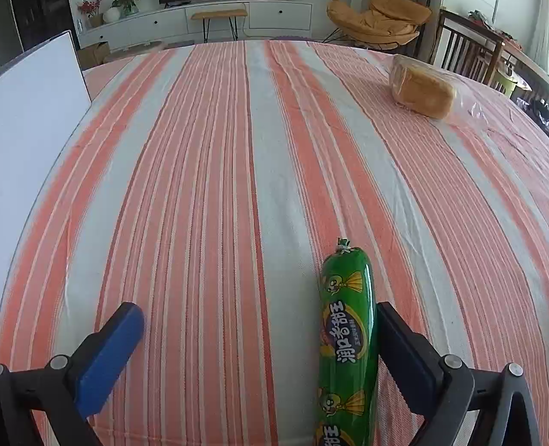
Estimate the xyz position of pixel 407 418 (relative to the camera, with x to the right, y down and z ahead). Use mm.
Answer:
(61, 86, 83)

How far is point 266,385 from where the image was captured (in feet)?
0.305

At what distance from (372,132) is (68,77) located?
298 millimetres

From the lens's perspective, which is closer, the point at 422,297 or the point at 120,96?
the point at 422,297

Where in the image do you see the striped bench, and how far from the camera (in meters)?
(208, 191), 0.154 meters

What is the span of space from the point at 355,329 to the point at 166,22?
2.774 meters

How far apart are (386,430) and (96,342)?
0.396ft

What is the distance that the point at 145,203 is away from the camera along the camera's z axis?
0.146 meters

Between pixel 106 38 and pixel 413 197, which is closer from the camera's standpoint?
pixel 413 197

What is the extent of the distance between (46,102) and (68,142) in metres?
0.050

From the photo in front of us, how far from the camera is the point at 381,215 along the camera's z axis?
0.151 m

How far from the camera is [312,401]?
90 millimetres

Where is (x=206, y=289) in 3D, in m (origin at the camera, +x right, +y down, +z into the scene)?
(-0.031, 0.031, 0.117)

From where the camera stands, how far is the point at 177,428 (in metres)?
0.078

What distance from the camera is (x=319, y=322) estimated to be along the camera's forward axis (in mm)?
111

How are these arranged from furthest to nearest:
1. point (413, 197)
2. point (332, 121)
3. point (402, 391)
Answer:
point (332, 121)
point (413, 197)
point (402, 391)

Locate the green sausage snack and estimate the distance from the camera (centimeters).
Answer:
(346, 357), 8.6 centimeters

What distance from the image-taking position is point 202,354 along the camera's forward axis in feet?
0.325

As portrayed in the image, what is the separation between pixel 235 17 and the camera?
1.880 meters
